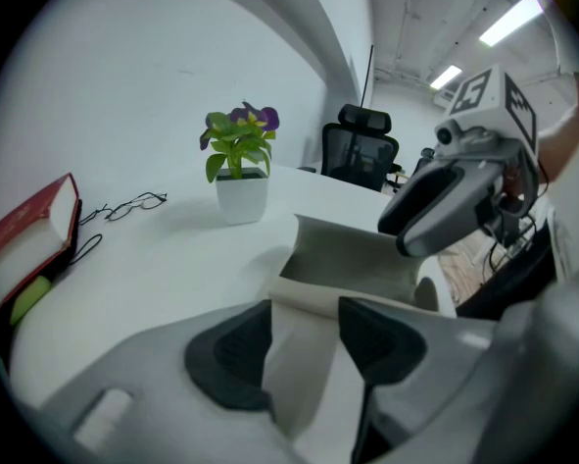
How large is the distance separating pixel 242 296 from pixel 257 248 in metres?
0.06

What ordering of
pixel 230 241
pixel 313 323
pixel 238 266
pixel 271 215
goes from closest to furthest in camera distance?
pixel 313 323
pixel 238 266
pixel 230 241
pixel 271 215

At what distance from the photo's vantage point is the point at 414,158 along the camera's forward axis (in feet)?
6.20

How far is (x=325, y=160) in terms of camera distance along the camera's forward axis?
87.0cm

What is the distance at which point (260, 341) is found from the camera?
7.5cm

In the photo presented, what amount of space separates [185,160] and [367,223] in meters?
0.46

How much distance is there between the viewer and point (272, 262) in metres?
0.15

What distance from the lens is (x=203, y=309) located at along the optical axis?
0.10 metres

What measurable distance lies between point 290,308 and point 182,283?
10.2 cm

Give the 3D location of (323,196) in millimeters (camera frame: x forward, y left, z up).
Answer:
(317, -76, 79)

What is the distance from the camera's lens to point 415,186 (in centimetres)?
12.4

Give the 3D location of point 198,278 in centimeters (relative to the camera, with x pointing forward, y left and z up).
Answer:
(12.8, 8.7, -4.4)

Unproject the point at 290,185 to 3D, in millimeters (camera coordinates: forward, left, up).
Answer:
(347, -2, 112)

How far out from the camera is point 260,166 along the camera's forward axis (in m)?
0.47

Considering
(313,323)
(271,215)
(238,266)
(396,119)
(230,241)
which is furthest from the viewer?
(396,119)

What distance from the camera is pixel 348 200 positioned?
12.43 inches

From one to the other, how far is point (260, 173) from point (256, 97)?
0.45m

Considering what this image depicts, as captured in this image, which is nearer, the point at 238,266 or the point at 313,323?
the point at 313,323

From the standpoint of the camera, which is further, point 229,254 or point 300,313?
point 229,254

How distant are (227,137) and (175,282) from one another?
0.495 feet

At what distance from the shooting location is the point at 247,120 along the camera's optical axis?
13.7 cm

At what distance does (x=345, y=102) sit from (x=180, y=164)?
1.86 meters

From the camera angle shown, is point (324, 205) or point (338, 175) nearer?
point (324, 205)
